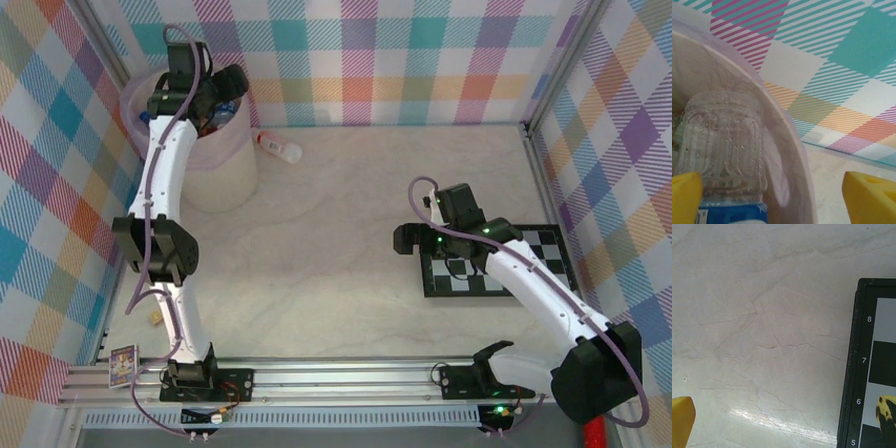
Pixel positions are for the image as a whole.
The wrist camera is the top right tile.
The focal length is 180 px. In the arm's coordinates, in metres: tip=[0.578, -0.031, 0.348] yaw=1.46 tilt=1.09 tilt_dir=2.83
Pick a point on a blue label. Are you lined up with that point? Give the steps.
Blue label: at (734, 213)
Where the gripper would land if lowered straight down: (755, 192)
Offset right in the image ≈ -0.014 m
Offset up in the image ≈ -0.013 m
Image right, in the arm's axes = (cos(yaw), sin(yaw)) = (cos(1.46), sin(1.46)) = (0.111, 0.994)
Image up, in the arm's axes = (-sin(yaw), cos(yaw)) = (-0.994, 0.111)
Move = offset right × image right + offset up × image up = -0.014 × (0.111, 0.994) + (-0.013) × (-0.994, 0.111) = (0.011, -0.015) m
Goal = tip + move = (0.578, -0.031) + (0.011, -0.015) = (0.589, -0.046) m
Distance to move = √(0.011² + (-0.015)²) = 0.019 m
Lined up (within 0.02 m)? 0.019 < 0.02, so yes
